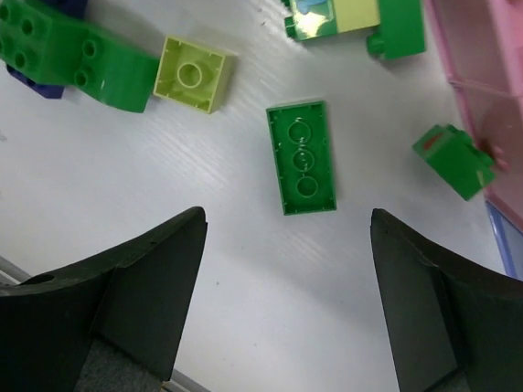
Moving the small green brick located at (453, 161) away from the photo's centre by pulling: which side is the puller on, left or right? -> right
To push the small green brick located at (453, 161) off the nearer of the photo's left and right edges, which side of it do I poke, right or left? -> left
